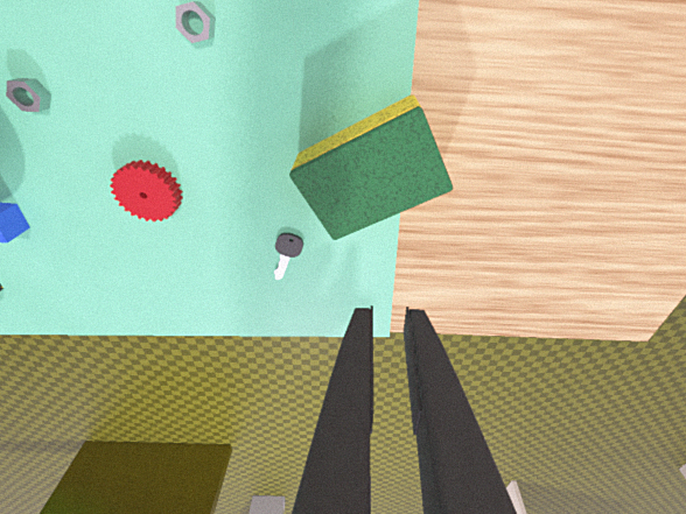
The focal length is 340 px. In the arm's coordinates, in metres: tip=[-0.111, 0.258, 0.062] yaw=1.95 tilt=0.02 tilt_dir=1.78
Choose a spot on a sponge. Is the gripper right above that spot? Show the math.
Sponge: pixel (372, 169)
Spot straight below the gripper: (376, 182)
Offset right in the picture ≈ -0.003 m
Offset up in the picture ≈ 0.010 m
Picture right, in the arm's axes = (cos(yaw), sin(yaw)) = (cos(1.95), sin(1.95)) = (-0.370, 0.929)
Picture up, in the arm's axes = (-sin(yaw), cos(yaw)) = (-0.929, -0.370)
Move = offset right * picture right + offset up * picture up = -0.003 * (-0.370, 0.929) + 0.010 * (-0.929, -0.370) = (-0.008, -0.006) m
New position = tip + move = (-0.111, 0.258) + (-0.008, -0.006) = (-0.119, 0.252) m
Length of the move = sqrt((-0.008)^2 + (-0.006)^2) = 0.010 m
Lined up (within 0.02 m)? 0.010 < 0.02, so yes
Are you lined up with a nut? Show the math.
Nut: pixel (186, 27)
Spot straight below the gripper: (376, 182)
Offset right in the picture ≈ -0.117 m
Offset up in the picture ≈ 0.087 m
Picture right, in the arm's axes = (cos(yaw), sin(yaw)) = (cos(1.95), sin(1.95)) = (-0.370, 0.929)
Picture up, in the arm's axes = (-sin(yaw), cos(yaw)) = (-0.929, -0.370)
Move = offset right * picture right + offset up * picture up = -0.117 * (-0.370, 0.929) + 0.087 * (-0.929, -0.370) = (-0.038, -0.141) m
New position = tip + move = (-0.111, 0.258) + (-0.038, -0.141) = (-0.149, 0.117) m
Length of the move = sqrt((-0.038)^2 + (-0.141)^2) = 0.146 m
Lined up (within 0.02 m)? 0.146 >= 0.02, so no
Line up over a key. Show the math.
Key: pixel (287, 251)
Spot straight below the gripper: (376, 182)
Offset right in the picture ≈ -0.076 m
Offset up in the picture ≈ -0.085 m
Picture right, in the arm's axes = (cos(yaw), sin(yaw)) = (cos(1.95), sin(1.95)) = (-0.370, 0.929)
Picture up, in the arm's axes = (-sin(yaw), cos(yaw)) = (-0.929, -0.370)
Move = offset right * picture right + offset up * picture up = -0.076 * (-0.370, 0.929) + (-0.085) * (-0.929, -0.370) = (0.107, -0.039) m
New position = tip + move = (-0.111, 0.258) + (0.107, -0.039) = (-0.004, 0.219) m
Length of the move = sqrt(0.107^2 + (-0.039)^2) = 0.114 m
Lined up to begin with (within 0.02 m)? 0.114 >= 0.02, so no
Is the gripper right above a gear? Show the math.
Gear: pixel (146, 190)
Spot straight below the gripper: (376, 182)
Offset right in the picture ≈ -0.175 m
Offset up in the picture ≈ -0.021 m
Picture right, in the arm's axes = (cos(yaw), sin(yaw)) = (cos(1.95), sin(1.95)) = (-0.370, 0.929)
Picture up, in the arm's axes = (-sin(yaw), cos(yaw)) = (-0.929, -0.370)
Move = offset right * picture right + offset up * picture up = -0.175 * (-0.370, 0.929) + (-0.021) * (-0.929, -0.370) = (0.084, -0.155) m
New position = tip + move = (-0.111, 0.258) + (0.084, -0.155) = (-0.027, 0.103) m
Length of the move = sqrt(0.084^2 + (-0.155)^2) = 0.176 m
Lined up (within 0.02 m)? 0.176 >= 0.02, so no
